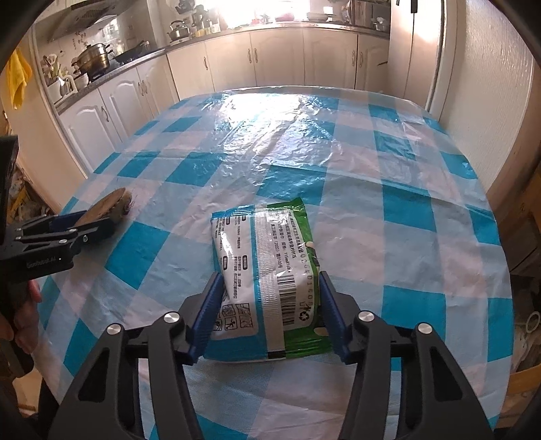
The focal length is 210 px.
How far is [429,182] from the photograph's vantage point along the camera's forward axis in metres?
0.177

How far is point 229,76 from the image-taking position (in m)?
1.430

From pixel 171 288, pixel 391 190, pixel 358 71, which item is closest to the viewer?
pixel 171 288

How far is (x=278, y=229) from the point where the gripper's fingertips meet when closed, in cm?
3.3

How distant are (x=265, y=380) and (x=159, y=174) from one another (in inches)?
9.13

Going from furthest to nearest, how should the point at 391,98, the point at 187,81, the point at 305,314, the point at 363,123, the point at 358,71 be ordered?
the point at 187,81
the point at 358,71
the point at 391,98
the point at 363,123
the point at 305,314

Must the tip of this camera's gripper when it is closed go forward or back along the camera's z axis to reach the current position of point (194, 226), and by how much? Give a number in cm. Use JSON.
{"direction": "forward", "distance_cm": 3.3}

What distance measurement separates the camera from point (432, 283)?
0.114 metres

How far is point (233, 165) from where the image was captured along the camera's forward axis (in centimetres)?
20.9

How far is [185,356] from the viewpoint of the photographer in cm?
5.8

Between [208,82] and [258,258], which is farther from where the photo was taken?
[208,82]

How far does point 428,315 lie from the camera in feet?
0.329

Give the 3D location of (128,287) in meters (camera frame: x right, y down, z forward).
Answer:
(-0.112, 0.050, 0.130)

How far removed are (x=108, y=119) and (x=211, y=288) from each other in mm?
1622

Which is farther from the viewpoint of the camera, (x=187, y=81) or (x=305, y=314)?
(x=187, y=81)

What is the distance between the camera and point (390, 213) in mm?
156

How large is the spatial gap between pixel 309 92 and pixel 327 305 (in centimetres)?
39.0

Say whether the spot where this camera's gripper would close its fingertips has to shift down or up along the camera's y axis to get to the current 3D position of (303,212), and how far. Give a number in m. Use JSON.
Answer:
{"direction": "up", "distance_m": 0.045}

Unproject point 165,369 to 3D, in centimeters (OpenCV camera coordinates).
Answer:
(-3.3, 4.5, 4.7)

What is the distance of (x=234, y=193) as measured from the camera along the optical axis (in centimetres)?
18.2

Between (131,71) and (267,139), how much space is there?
5.566ft

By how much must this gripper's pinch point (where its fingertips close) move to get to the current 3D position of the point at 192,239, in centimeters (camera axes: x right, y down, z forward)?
(-6.3, -2.5, 2.5)

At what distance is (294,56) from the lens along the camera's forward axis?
47.35 inches

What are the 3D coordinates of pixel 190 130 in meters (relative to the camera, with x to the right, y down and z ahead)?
(-0.125, -0.144, 0.280)

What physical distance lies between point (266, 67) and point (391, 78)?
989 mm

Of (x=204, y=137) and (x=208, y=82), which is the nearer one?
(x=204, y=137)

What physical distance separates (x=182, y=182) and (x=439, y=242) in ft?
0.825
